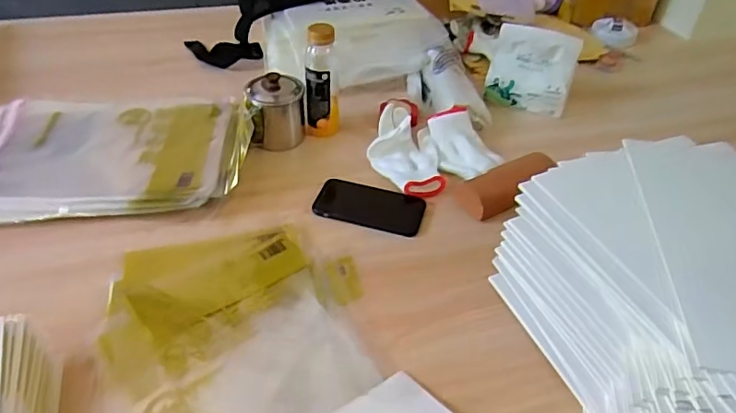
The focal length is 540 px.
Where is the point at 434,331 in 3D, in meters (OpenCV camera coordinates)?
(0.076, 0.142, 0.616)

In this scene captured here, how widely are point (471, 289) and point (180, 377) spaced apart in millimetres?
343

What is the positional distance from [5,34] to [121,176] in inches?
22.81

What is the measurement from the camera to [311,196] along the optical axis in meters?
0.767

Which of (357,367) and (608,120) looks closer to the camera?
(357,367)

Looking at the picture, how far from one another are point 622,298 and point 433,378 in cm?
20.9

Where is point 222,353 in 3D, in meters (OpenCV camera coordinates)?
(-0.154, 0.156, 0.574)

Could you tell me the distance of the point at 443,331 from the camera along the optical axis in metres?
0.617

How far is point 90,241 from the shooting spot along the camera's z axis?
26.81 inches

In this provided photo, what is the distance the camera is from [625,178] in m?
0.543

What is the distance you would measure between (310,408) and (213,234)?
10.59 inches

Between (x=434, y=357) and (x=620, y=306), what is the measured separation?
0.202m

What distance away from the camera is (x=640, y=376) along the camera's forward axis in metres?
0.464

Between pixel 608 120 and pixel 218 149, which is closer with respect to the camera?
pixel 218 149

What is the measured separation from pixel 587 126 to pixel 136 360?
756mm

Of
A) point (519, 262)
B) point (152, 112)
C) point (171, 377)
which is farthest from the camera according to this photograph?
point (152, 112)

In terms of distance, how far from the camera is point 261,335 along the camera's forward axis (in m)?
0.596

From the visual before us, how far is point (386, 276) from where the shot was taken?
0.672 meters

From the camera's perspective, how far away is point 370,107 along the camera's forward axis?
3.067ft

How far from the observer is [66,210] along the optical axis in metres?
0.707

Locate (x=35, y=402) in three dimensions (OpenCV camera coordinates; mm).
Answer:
(-293, 173, 479)

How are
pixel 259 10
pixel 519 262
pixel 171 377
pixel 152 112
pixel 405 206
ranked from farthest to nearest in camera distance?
pixel 259 10 → pixel 152 112 → pixel 405 206 → pixel 519 262 → pixel 171 377

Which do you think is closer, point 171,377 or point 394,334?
point 171,377
